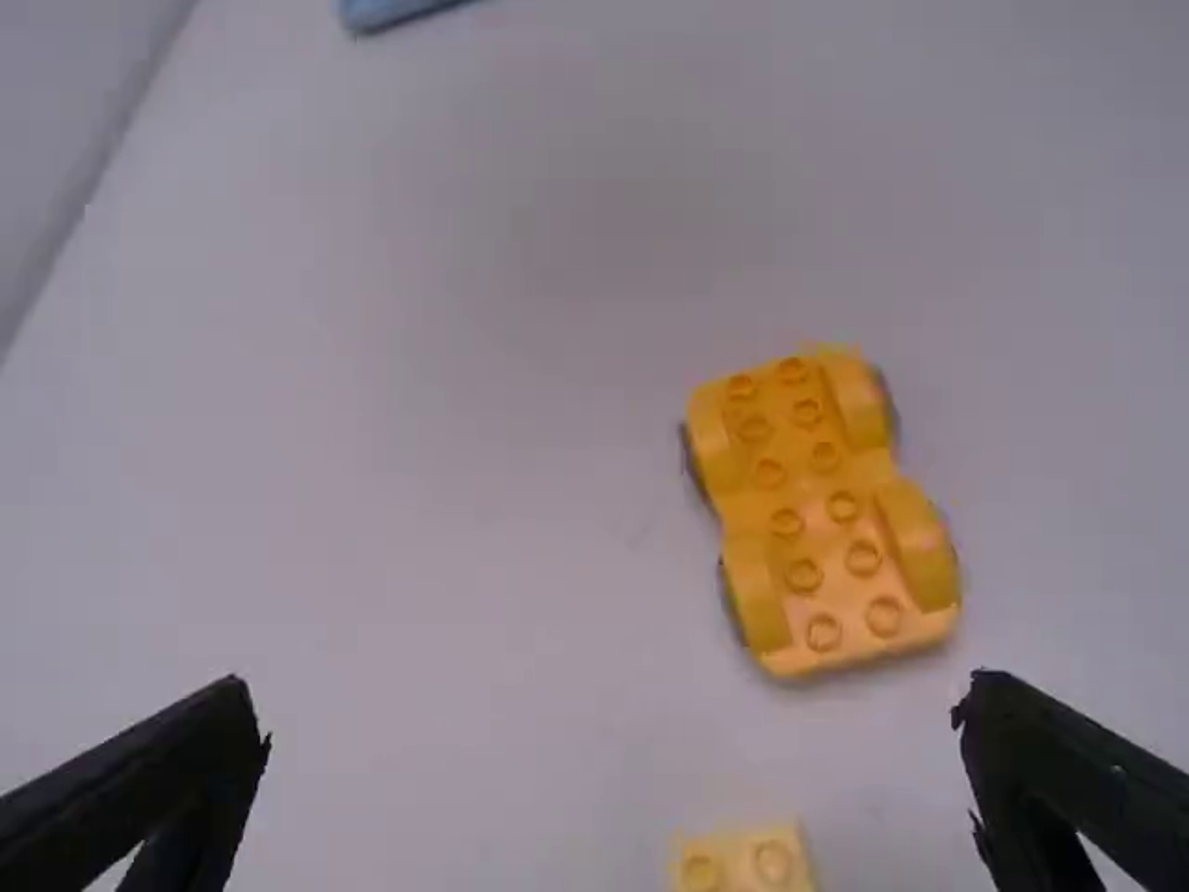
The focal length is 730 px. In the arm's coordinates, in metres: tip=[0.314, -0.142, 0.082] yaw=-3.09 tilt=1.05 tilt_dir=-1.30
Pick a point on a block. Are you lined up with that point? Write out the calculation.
Block: pixel (744, 865)
Spot straight below the gripper: (778, 807)
Gap right in the picture ≈ -0.007 m
Gap up in the picture ≈ -0.014 m
Picture right, in the arm's axes = (cos(yaw), sin(yaw)) = (cos(-3.09), sin(-3.09)) = (-0.999, -0.052)
Picture up, in the arm's axes = (-sin(yaw), cos(yaw)) = (0.052, -0.999)
Move = gap right · picture right + gap up · picture up = -0.007 · (-0.999, -0.052) + (-0.014) · (0.052, -0.999) = (0.006, 0.014) m
New position = tip + move = (0.314, -0.142) + (0.006, 0.014) = (0.320, -0.128) m
Distance to move = √(0.006² + 0.014²) = 0.015 m
Lined up (within 0.02 m)? 0.015 < 0.02, so yes
